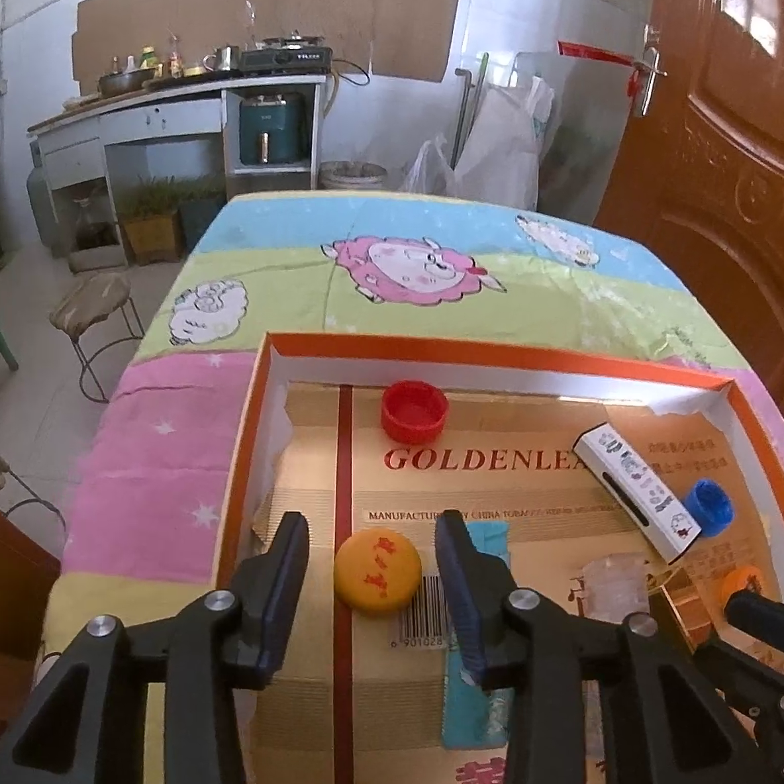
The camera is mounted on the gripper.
- grip width for the yellow cap at [379, 571]: 29 mm
